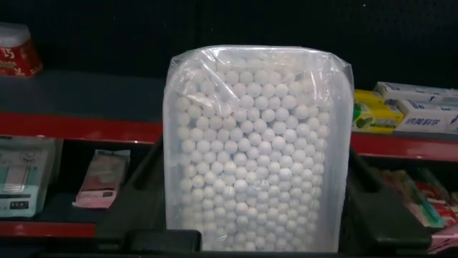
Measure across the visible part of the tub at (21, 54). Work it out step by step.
Actual size ≈ 9.7 cm
Edge pixels: (21, 24), (21, 76)
Apparent size = 76 - 24 = 52 px
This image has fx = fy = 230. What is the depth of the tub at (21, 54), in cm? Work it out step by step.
Distance from the camera = focal length * actual size / apparent size = 230 * 9.7 / 52 = 42.9 cm
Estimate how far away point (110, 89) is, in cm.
46.7
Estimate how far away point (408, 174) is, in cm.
89.6
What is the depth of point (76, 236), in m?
0.70
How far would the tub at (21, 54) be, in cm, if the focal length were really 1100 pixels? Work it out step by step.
Distance from the camera = focal length * actual size / apparent size = 1100 * 9.7 / 52 = 205.2 cm
